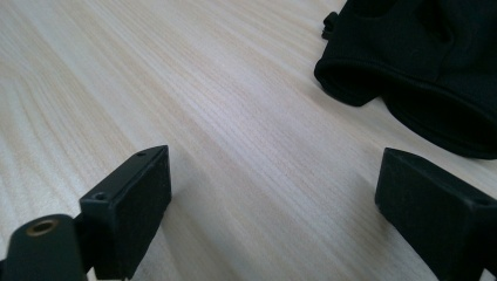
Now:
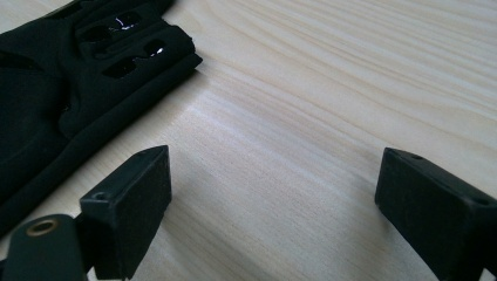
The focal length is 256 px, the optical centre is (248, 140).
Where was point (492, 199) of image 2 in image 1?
on the gripper
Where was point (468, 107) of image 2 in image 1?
out of view
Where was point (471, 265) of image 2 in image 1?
on the gripper
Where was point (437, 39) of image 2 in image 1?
out of view
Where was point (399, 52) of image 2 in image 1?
out of view
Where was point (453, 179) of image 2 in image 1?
on the gripper
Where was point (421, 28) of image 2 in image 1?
out of view
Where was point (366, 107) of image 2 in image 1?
out of view
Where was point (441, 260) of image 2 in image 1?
on the gripper
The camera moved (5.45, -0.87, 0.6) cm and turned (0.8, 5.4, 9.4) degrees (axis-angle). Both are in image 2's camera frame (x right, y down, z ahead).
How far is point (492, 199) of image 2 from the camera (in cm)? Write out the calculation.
In image 1: it moves with the camera, so can't triangulate
Depth by eye ≈ 5.5 cm
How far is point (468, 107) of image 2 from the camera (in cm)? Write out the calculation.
In image 1: out of view, so can't triangulate
Depth by eye ≈ 12.1 cm
